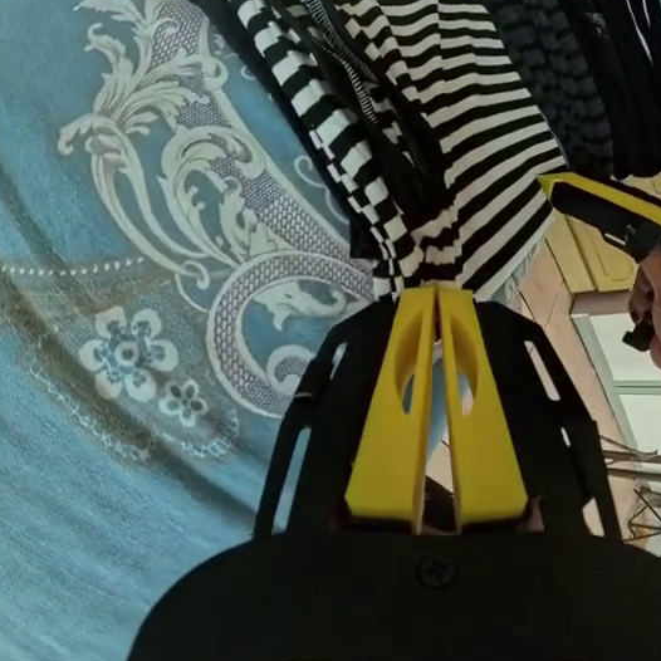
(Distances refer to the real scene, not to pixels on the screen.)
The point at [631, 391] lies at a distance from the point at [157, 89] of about 2.599 metres.
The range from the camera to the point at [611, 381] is 1.721 metres.
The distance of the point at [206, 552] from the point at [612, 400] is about 2.525 metres.
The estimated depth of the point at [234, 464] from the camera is 0.161 metres.
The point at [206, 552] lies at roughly 0.149 metres from the camera.
